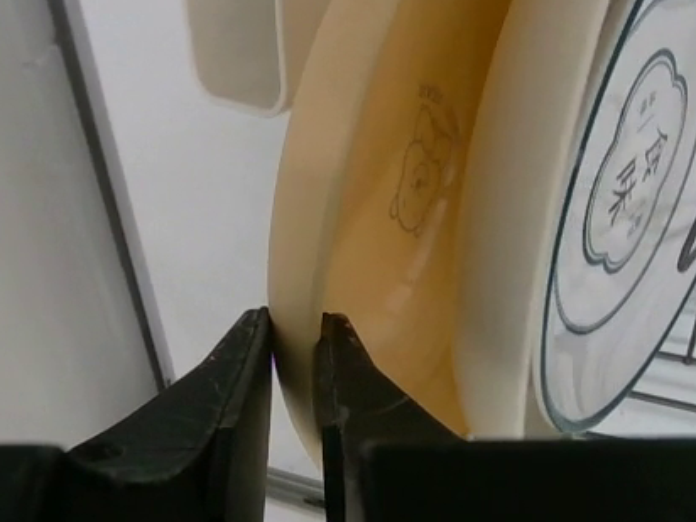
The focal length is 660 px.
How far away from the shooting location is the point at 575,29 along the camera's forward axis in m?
0.137

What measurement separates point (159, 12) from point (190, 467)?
0.378 meters

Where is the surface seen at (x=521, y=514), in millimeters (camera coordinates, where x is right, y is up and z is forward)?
(8, -12, 32)

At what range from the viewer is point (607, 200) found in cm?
20.9

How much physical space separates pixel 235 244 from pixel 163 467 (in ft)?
1.263

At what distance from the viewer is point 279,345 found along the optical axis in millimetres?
134

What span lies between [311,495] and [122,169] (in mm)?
292

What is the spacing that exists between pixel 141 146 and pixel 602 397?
33.3 centimetres

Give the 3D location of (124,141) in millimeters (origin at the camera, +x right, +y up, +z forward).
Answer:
(-153, 82, 444)

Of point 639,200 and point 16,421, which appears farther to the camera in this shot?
point 16,421

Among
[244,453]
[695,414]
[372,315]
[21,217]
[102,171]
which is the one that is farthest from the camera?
[102,171]

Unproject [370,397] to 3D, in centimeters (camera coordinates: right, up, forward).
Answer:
(0.3, -1.9, 9.3)

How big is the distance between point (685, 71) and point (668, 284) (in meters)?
0.082

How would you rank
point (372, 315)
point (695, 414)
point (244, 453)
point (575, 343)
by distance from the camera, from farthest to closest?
point (695, 414), point (575, 343), point (372, 315), point (244, 453)

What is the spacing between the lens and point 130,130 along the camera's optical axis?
1.433 feet

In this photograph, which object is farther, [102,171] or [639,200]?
[102,171]

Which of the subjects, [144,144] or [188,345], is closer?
[144,144]

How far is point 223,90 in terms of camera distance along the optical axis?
22.8 centimetres

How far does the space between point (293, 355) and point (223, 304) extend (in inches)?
13.79

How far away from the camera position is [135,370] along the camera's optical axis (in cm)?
61.2

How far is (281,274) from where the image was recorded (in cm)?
12.8

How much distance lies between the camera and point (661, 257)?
0.818ft

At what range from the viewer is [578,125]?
0.467 feet
